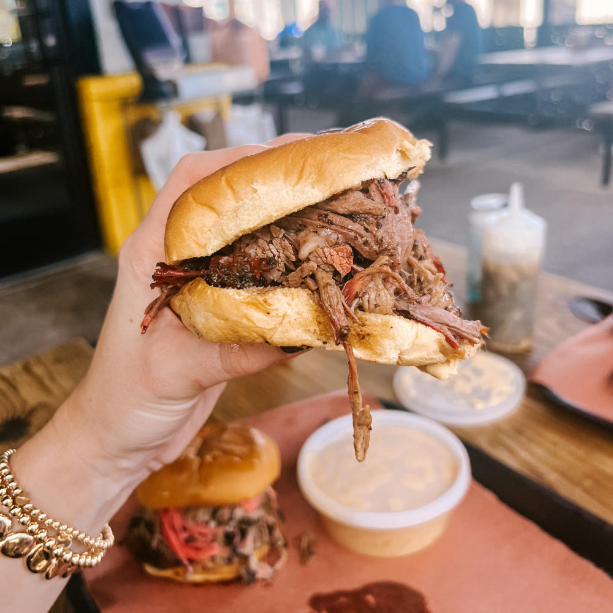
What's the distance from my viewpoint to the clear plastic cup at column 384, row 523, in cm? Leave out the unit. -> 54.5
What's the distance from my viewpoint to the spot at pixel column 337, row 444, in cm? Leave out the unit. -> 62.9
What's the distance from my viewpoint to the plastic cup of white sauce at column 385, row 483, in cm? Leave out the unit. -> 58.5
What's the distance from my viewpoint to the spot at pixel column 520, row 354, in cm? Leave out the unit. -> 75.0
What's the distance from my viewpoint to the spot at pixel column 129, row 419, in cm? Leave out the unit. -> 55.8
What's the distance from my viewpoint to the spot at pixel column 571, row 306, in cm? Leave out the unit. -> 82.5
